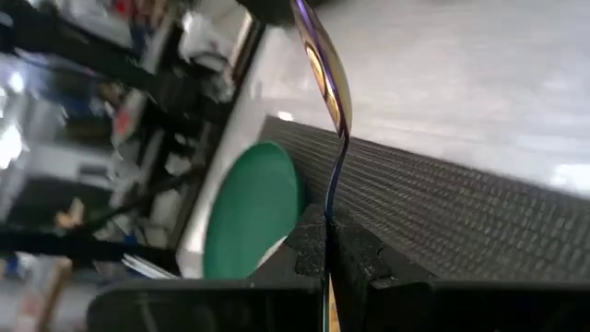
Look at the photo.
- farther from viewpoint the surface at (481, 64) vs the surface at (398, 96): the surface at (398, 96)
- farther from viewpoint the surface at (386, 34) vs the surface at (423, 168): the surface at (386, 34)
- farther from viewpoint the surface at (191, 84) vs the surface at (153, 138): the surface at (153, 138)
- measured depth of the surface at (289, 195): 16.1 inches
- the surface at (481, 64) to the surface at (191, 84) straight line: 21.4 inches
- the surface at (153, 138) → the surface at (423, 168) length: 40.4 inches
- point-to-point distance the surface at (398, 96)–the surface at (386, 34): 3.7 inches
